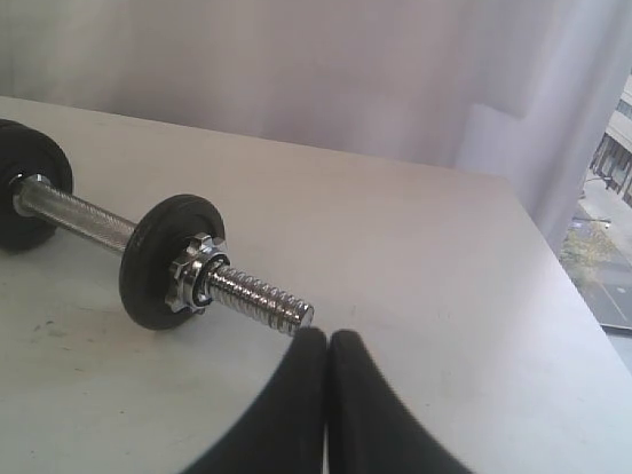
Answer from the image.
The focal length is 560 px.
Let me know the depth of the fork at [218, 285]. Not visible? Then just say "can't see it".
can't see it

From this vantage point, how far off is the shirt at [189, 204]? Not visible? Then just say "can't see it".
can't see it

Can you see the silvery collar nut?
yes

